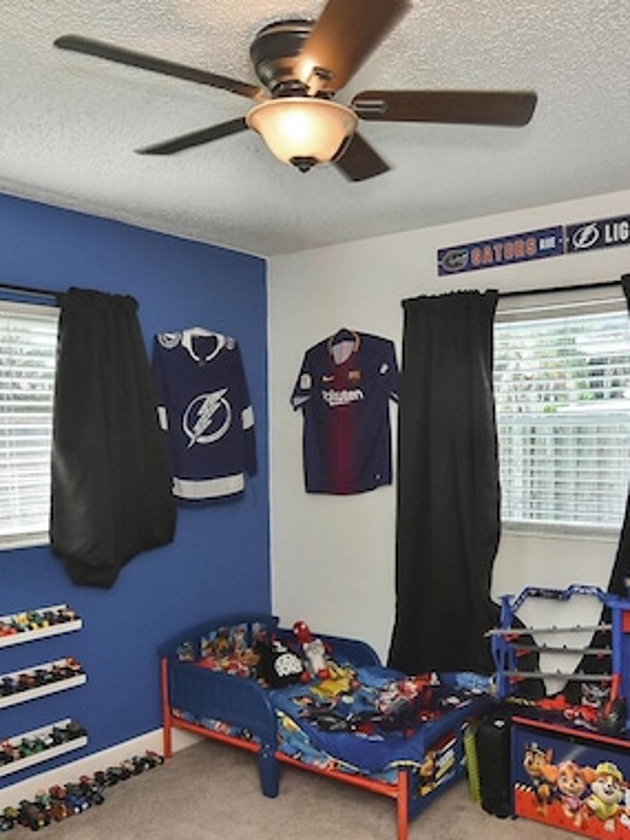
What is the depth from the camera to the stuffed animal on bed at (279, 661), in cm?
340.0
